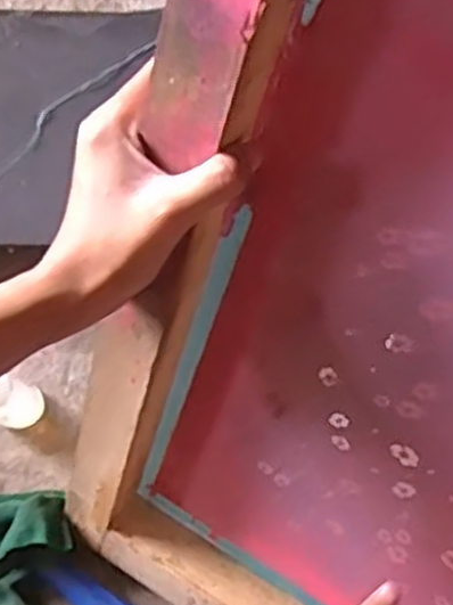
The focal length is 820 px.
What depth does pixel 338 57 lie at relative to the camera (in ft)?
1.04

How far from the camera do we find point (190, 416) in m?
0.49

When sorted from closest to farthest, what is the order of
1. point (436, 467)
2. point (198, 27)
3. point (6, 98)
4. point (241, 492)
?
point (198, 27) → point (436, 467) → point (241, 492) → point (6, 98)

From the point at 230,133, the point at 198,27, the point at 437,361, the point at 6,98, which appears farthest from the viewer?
the point at 6,98

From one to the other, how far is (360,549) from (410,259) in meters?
0.20

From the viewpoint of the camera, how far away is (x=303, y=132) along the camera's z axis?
346 mm

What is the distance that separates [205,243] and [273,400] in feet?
0.36

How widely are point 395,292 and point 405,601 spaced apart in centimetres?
21.1

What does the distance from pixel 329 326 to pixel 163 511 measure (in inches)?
8.82

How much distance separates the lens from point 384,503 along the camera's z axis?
0.44 meters

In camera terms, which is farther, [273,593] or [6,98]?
[6,98]

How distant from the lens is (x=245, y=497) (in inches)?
19.84

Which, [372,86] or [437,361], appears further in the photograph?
[437,361]

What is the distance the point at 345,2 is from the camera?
0.996 ft

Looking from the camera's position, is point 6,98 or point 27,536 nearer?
point 27,536

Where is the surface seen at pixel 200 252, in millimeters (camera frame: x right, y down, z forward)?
(-12, -23, 385)

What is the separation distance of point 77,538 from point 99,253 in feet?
0.93

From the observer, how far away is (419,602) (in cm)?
47.1

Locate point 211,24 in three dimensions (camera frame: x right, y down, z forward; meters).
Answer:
(-0.005, -0.100, 0.298)

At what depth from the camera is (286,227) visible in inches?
14.91

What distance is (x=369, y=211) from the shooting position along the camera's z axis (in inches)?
13.80

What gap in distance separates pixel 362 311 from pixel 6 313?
0.16 meters

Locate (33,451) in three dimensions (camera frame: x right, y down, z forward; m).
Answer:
(-0.141, 0.109, 0.605)
